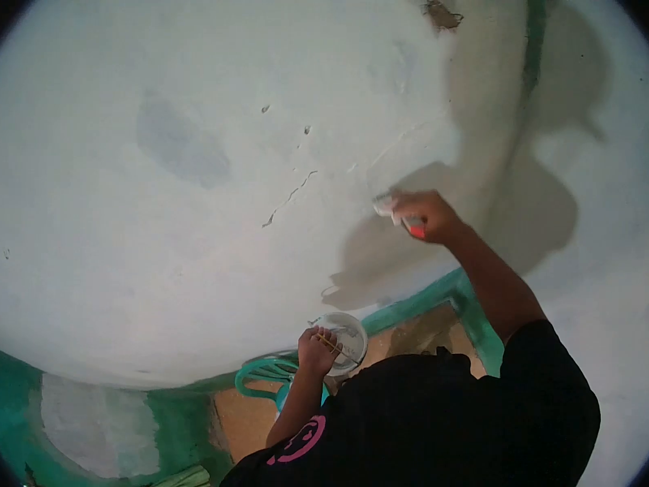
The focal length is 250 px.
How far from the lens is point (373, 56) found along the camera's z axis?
0.24 m

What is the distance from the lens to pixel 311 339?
52.9cm

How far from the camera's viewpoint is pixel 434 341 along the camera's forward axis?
1679 mm

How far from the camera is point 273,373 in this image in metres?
1.32

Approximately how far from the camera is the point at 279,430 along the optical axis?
39.1cm

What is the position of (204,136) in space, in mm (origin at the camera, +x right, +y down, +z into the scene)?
(-148, -133, 263)

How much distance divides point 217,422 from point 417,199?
8.364 ft

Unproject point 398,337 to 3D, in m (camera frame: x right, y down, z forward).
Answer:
(0.617, 0.779, 1.923)

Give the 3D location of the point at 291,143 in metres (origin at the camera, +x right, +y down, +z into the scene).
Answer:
(-0.045, -0.138, 0.324)

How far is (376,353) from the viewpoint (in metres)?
1.69

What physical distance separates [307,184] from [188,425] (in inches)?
90.34

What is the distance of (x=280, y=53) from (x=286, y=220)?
289mm

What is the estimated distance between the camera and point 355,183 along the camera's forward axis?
43.2cm

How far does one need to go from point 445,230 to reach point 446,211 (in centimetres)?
3.1

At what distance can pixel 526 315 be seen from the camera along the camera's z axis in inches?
11.62

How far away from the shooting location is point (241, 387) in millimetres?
1217

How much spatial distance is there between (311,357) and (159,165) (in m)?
0.45
